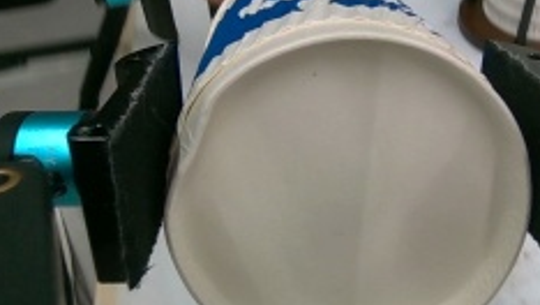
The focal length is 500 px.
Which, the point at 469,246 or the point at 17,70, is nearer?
the point at 469,246

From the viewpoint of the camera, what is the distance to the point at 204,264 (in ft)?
0.279

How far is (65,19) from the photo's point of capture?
167.6 centimetres

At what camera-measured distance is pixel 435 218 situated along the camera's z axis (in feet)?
0.267

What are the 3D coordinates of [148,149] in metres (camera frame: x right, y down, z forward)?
(-0.021, -0.001, 0.086)

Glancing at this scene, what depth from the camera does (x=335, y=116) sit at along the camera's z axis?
0.241ft

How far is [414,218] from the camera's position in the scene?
81mm

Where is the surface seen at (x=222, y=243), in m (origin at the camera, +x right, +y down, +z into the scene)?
(-0.008, 0.015, 0.083)

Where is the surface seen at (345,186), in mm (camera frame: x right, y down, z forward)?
(12, 5, 79)

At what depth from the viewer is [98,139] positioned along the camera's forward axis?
2.90 inches

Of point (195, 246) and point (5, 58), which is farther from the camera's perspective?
point (5, 58)

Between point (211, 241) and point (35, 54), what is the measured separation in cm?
162.1

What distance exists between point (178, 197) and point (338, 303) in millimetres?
33

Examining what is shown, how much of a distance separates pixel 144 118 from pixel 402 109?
1.66 inches

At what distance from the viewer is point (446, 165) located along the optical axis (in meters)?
0.078

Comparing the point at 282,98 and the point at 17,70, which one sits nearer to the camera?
the point at 282,98

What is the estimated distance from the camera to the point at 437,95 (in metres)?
0.073

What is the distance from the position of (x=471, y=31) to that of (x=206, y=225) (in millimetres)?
330

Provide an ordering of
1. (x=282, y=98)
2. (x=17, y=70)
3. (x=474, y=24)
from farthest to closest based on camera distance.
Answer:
(x=17, y=70) > (x=474, y=24) > (x=282, y=98)

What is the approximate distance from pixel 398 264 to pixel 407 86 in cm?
3.1

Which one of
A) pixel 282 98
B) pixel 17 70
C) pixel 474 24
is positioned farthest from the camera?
pixel 17 70

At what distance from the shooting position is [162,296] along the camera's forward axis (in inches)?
10.27
